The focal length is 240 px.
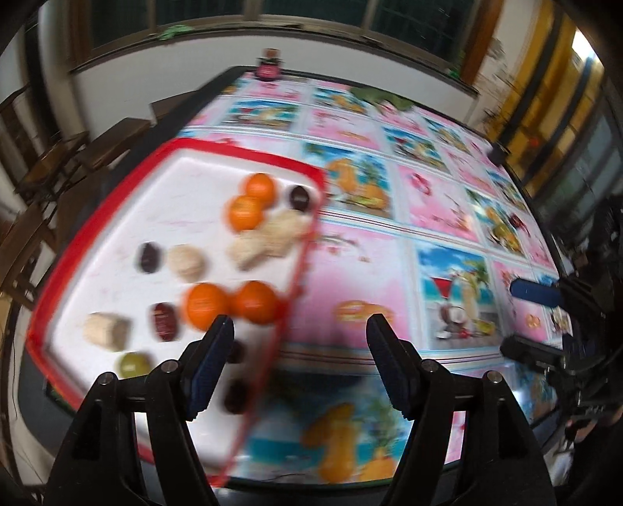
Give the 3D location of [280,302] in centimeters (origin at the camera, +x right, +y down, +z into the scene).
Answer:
(-1.3, 3.4, 16.8)

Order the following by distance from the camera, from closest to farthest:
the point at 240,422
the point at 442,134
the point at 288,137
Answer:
the point at 240,422 → the point at 288,137 → the point at 442,134

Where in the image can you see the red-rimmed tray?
[70,249]

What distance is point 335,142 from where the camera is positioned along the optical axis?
34.1cm

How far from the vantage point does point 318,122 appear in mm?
375

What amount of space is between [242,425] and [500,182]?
0.672 metres

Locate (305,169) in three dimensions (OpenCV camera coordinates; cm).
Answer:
(0.7, -9.5, 25.4)

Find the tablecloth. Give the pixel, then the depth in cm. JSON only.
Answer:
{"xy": [440, 210], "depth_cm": 29.4}

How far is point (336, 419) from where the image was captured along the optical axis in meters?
0.146

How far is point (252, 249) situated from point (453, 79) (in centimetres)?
156.9

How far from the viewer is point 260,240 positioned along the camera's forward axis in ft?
0.610

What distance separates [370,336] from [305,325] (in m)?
0.089

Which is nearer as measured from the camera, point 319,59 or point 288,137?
point 288,137

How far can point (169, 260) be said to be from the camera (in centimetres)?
16.7

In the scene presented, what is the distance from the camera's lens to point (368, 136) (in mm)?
372

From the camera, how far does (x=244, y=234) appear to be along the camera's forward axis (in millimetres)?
185

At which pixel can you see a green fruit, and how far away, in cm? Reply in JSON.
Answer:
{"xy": [134, 364], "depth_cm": 12.4}

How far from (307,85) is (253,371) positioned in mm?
621

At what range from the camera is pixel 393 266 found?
0.754ft

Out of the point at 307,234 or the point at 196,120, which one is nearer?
the point at 307,234
